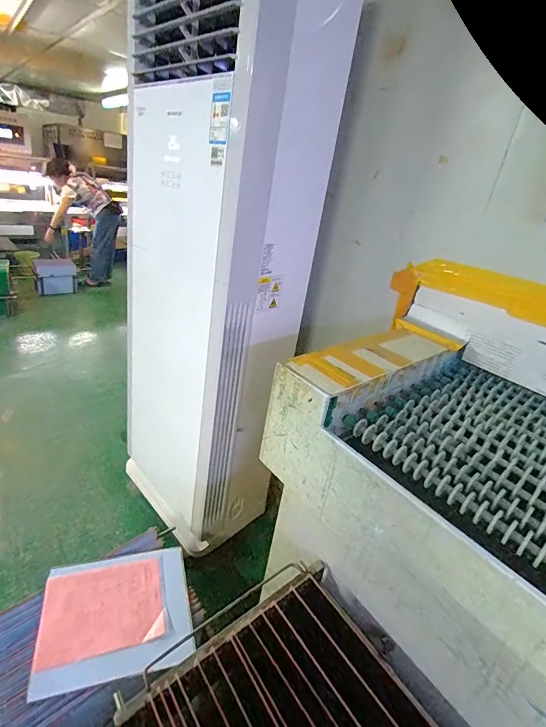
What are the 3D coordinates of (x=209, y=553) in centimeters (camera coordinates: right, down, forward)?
(-28.9, 81.1, 168.8)

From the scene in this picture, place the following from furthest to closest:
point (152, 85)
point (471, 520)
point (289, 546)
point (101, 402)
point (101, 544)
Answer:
point (101, 402) > point (101, 544) > point (152, 85) > point (289, 546) > point (471, 520)

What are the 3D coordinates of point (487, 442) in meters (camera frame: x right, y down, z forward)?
(0.452, 0.160, 0.856)

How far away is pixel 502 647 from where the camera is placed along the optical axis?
1.942ft

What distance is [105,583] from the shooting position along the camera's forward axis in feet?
3.781

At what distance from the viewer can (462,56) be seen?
99.5 centimetres

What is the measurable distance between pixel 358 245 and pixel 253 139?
0.592 metres

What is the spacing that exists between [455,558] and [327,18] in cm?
153.5

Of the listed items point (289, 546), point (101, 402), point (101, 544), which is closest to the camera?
point (289, 546)

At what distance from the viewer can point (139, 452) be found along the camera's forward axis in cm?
190.8

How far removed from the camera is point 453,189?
3.583ft

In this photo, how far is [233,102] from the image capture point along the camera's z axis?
2.858 feet

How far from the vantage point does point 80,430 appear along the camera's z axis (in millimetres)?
2327

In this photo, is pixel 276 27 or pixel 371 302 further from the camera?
pixel 371 302

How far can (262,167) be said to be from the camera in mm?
956

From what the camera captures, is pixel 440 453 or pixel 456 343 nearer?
pixel 440 453

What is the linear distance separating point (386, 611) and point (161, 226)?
128.2cm

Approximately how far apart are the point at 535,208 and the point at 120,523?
1.948 m

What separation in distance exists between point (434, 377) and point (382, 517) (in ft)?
1.766

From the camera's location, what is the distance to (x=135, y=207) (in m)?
1.316

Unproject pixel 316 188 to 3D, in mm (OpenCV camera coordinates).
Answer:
(138, -581, 1161)

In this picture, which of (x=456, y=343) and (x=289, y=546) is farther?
(x=456, y=343)

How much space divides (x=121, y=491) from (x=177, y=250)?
4.220ft
